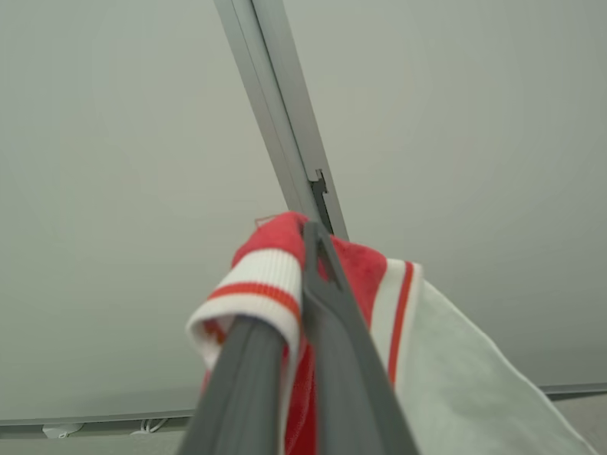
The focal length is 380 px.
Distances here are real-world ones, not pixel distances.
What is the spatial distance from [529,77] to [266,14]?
0.293 meters

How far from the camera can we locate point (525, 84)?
1.301ft

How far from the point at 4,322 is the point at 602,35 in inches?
40.90

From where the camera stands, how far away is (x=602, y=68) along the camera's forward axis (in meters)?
0.377

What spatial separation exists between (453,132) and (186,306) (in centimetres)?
48.6

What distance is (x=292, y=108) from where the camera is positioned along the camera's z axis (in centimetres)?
44.6

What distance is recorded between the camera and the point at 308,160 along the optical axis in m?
0.478

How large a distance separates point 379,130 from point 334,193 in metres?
0.101

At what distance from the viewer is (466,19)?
14.69 inches

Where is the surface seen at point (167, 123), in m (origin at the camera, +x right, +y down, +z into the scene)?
(-0.174, -0.134, 0.477)

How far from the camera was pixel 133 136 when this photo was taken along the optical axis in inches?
19.38

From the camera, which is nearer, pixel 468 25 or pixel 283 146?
pixel 468 25

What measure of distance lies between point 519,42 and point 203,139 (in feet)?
1.233

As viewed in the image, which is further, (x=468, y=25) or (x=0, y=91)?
(x=0, y=91)

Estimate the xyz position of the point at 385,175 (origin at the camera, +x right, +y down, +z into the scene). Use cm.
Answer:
(10.4, -6.7, 47.3)

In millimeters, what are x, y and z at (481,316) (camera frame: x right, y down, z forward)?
(268, 133, 567)

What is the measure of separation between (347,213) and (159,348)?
447 mm

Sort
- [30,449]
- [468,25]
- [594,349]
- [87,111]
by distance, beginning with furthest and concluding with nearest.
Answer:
1. [594,349]
2. [87,111]
3. [30,449]
4. [468,25]

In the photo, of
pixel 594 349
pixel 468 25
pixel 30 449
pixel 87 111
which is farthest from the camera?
pixel 594 349

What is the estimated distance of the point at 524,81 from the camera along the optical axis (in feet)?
1.296

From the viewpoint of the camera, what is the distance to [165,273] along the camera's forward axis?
604 millimetres

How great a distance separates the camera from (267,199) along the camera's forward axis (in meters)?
0.513
